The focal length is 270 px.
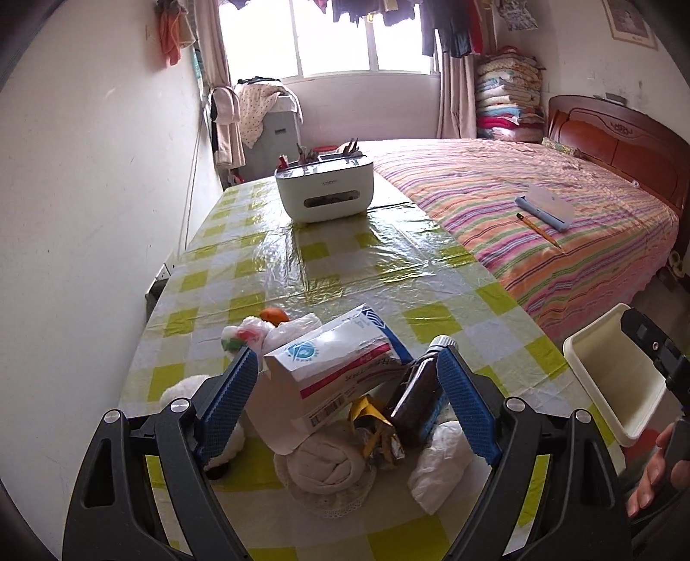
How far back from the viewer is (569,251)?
0.391 meters

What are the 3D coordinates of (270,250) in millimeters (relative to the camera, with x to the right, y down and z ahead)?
(-144, -63, 487)

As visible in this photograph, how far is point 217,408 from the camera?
7.7 centimetres

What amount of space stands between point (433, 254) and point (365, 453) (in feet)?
1.091

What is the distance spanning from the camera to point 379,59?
2.028 meters

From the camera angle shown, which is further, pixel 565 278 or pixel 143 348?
pixel 565 278

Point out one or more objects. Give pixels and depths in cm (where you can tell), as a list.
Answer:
- bin [616,379]
- striped bed [489,194]: 59.8 cm
- plastic bag [262,334]: 21.8 cm
- white paper box [331,367]: 18.0 cm
- checked table [336,258]: 43.8 cm
- brown bottle [418,396]: 18.8 cm

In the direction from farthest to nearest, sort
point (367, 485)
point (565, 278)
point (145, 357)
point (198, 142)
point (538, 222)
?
point (198, 142) > point (538, 222) > point (565, 278) > point (145, 357) > point (367, 485)

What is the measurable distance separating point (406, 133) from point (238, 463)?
3.031m

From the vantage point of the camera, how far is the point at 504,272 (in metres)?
0.388

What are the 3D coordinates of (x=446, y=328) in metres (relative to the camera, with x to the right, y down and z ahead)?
(0.117, 0.053, 0.293)

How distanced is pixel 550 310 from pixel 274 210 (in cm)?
68.2

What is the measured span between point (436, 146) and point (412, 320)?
1.188 metres

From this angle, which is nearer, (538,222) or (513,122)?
(538,222)

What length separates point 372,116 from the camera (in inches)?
92.54

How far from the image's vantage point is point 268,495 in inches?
6.39

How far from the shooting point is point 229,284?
0.412m

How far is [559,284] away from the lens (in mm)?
389
